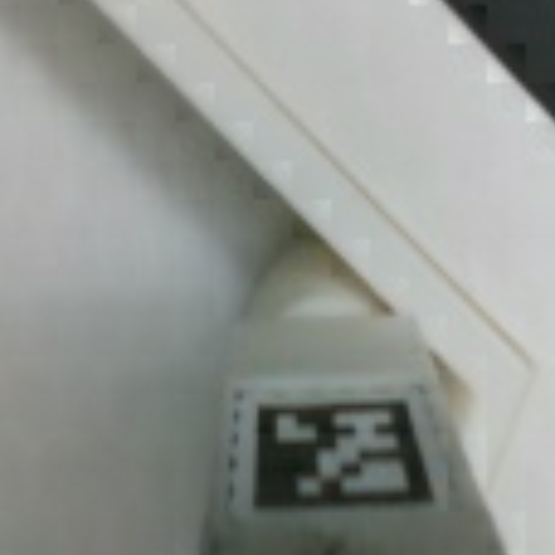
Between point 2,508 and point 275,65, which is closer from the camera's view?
point 275,65

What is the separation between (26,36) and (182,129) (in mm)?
31

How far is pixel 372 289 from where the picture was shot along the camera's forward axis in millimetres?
131

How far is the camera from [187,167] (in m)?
0.153

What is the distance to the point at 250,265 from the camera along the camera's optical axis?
155mm

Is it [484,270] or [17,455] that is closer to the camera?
[484,270]

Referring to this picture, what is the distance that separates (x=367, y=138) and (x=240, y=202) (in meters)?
0.036

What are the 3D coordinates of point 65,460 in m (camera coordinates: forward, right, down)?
(0.161, -0.044, 0.021)

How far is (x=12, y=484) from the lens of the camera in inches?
6.37

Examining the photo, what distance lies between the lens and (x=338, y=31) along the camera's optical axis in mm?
123

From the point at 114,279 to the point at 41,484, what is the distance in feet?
0.098

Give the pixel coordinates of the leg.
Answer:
(352, 542)

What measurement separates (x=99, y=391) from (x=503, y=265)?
0.269 ft

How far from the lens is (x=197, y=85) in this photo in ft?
0.410

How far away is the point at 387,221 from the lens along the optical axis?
0.127 meters

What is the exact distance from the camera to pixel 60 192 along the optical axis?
154 millimetres

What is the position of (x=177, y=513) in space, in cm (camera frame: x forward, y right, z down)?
(16.2, -2.1, 2.8)
